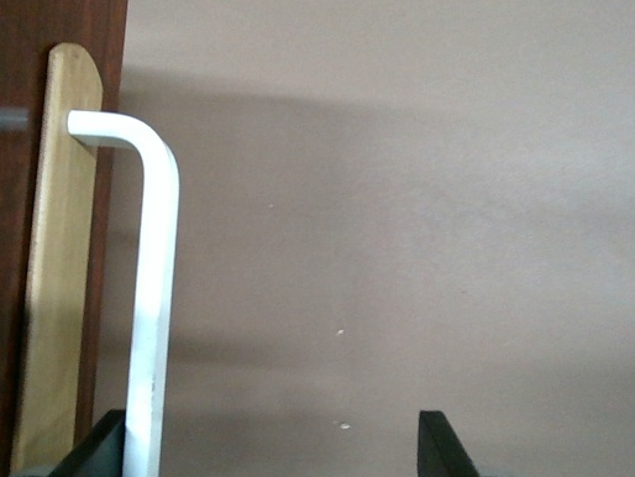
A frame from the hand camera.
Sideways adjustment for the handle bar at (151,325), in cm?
left by 3.4 centimeters
